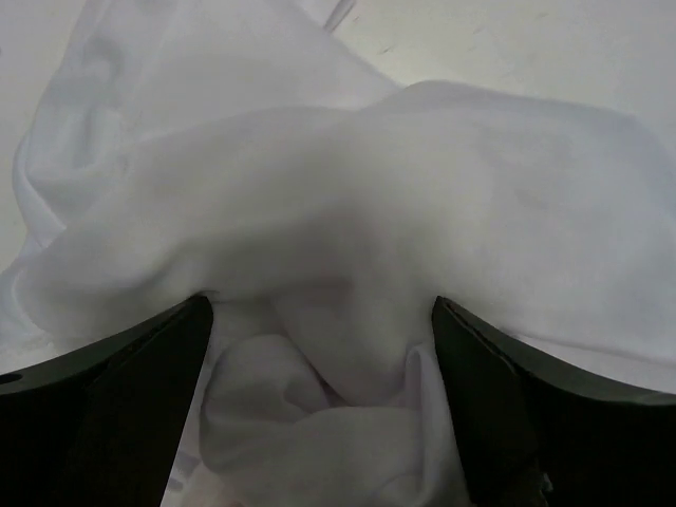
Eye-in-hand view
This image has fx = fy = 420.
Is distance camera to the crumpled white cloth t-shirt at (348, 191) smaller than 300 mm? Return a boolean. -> true
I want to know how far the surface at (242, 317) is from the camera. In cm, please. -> approx. 14.9 cm
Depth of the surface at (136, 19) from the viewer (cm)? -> approx. 16.5 cm
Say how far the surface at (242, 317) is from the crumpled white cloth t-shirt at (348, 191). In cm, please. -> approx. 5.9 cm
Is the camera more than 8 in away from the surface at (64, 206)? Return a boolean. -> false
